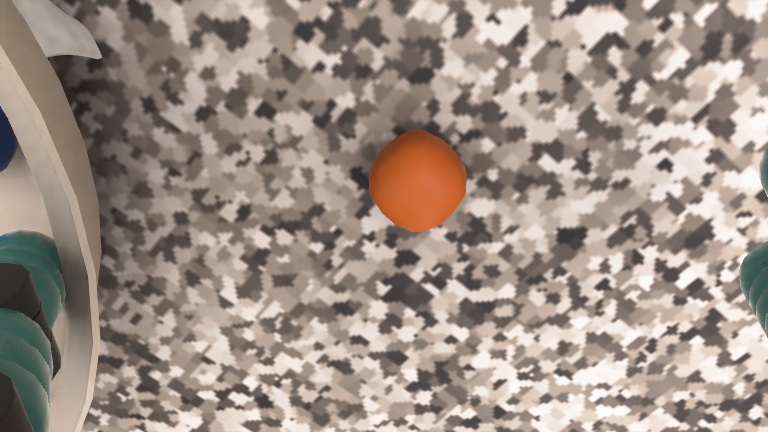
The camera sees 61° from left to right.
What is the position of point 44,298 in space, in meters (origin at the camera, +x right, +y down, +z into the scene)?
(-0.061, 0.015, 0.116)

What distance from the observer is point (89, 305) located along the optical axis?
4.86 inches

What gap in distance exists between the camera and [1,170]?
152 millimetres

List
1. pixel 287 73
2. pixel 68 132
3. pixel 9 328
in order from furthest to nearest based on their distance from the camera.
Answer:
pixel 287 73, pixel 68 132, pixel 9 328

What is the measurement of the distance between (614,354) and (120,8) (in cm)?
16.1

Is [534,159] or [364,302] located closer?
[534,159]

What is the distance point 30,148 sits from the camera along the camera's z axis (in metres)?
0.112

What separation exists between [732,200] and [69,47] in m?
0.164

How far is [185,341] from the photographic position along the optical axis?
0.633ft

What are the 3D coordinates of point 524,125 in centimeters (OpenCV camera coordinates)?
(3.5, -2.2, 16.1)

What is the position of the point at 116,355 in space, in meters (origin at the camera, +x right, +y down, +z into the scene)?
(-0.080, 0.042, 0.196)

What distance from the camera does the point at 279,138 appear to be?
0.164 m

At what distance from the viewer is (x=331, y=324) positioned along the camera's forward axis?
0.189 metres

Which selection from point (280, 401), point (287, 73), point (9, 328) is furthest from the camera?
point (280, 401)

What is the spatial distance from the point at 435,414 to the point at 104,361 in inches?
4.03

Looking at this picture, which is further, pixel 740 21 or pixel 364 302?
pixel 364 302

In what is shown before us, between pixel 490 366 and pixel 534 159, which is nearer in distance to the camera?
pixel 534 159

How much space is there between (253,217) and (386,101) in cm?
4.8

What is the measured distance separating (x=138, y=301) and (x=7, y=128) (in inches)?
2.37

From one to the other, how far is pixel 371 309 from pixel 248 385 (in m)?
0.048

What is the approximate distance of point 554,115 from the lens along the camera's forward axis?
16.0 cm

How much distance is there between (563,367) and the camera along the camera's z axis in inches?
7.62

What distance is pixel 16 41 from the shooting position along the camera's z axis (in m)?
0.121
